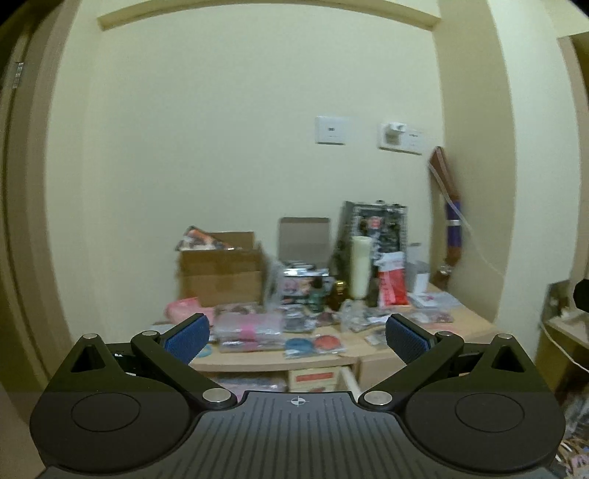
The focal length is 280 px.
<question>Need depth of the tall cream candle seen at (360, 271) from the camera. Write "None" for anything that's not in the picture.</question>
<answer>69.4 cm</answer>
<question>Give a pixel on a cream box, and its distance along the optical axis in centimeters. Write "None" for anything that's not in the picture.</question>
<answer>(313, 377), 51.2 cm</answer>
